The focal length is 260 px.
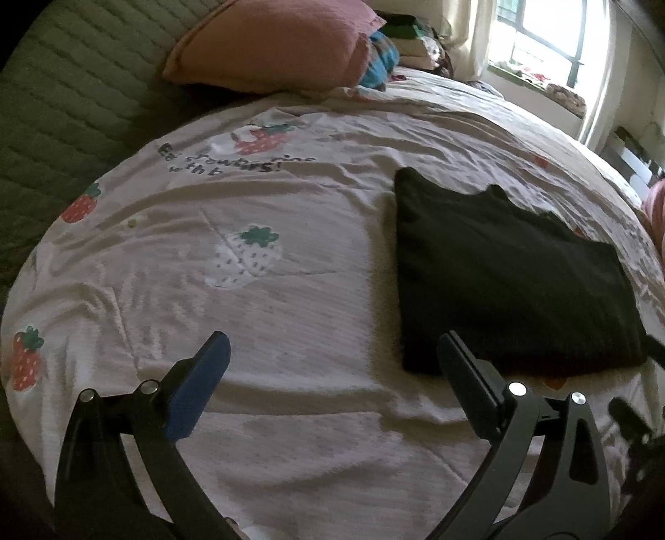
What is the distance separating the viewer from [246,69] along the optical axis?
1.323ft

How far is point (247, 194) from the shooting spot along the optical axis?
262 millimetres

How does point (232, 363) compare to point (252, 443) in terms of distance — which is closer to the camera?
point (252, 443)

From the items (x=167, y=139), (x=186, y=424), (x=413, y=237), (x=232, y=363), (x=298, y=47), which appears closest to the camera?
(x=186, y=424)

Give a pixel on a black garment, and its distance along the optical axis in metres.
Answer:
(507,273), 0.190 metres

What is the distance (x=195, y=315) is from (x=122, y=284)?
9.3 cm

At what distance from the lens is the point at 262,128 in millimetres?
385

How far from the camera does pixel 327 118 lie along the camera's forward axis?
41.4cm

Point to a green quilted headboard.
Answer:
[70, 95]

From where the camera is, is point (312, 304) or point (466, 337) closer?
point (466, 337)

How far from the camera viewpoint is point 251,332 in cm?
16.8

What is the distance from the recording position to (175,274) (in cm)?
19.3

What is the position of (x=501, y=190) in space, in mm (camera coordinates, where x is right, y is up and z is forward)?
(231, 103, 283)

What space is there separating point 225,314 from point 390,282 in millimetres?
132

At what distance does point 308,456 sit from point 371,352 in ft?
0.265

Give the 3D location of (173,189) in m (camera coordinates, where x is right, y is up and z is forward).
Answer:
(-0.188, 0.090, 0.253)

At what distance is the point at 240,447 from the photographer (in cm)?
10.9

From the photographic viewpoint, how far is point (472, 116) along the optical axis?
1.547 feet

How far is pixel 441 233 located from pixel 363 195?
0.098 metres

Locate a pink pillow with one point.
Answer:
(274, 46)

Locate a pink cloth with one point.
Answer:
(656, 211)

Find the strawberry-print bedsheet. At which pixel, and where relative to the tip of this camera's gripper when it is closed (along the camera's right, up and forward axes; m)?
(266, 300), offset (-0.049, 0.009, 0.057)
